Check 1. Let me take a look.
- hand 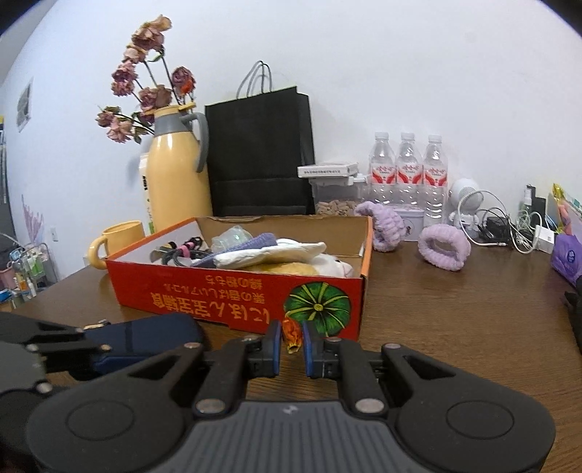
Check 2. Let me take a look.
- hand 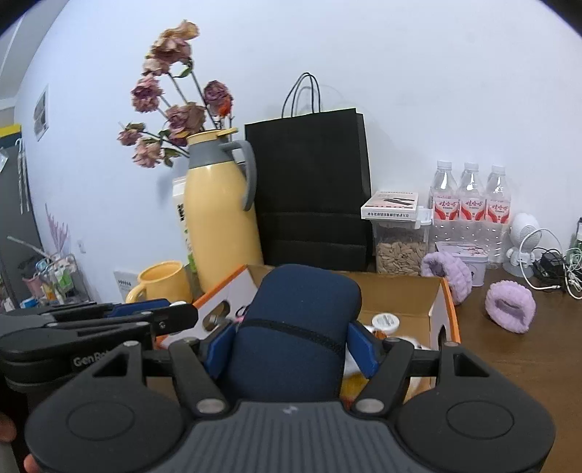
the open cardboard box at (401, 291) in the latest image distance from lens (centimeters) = 38.1
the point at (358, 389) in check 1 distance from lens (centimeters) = 6.4
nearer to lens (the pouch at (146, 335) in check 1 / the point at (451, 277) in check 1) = pouch at (146, 335) in check 1
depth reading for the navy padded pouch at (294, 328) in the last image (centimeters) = 12.5
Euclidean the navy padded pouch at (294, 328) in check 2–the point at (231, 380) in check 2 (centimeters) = 3.9
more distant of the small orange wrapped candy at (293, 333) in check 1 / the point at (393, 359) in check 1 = small orange wrapped candy at (293, 333) in check 1
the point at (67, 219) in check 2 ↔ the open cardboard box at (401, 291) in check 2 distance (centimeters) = 186.2
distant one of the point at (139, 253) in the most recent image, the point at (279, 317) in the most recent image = point at (139, 253) in the most recent image
